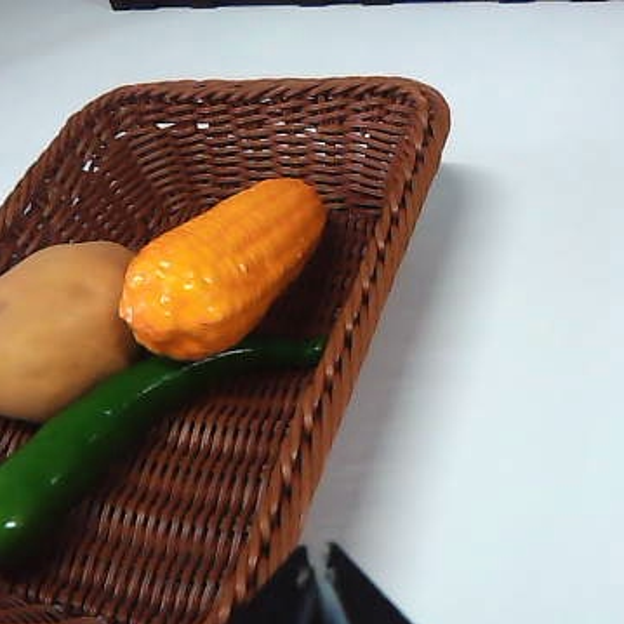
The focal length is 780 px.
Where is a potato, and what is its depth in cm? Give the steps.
Pixel: (44, 334)
Edges: (11, 270), (90, 389)
Size in pixels = √((90 - 11)² + (389 - 270)²) = 143 px
Real size ≈ 5.8 cm
Distance = focal length × real size / size in pixels = 780 × 5.8 / 143 = 31.6 cm
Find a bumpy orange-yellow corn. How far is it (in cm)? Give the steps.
Pixel: (202, 285)
Edges: (198, 216), (257, 323)
Size in pixels = √((257 - 198)² + (323 - 216)²) = 122 px
Real size ≈ 4.7 cm
Distance = focal length × real size / size in pixels = 780 × 4.7 / 122 = 30.0 cm
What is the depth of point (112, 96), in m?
0.41
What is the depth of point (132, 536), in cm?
29.8
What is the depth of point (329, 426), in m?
0.26
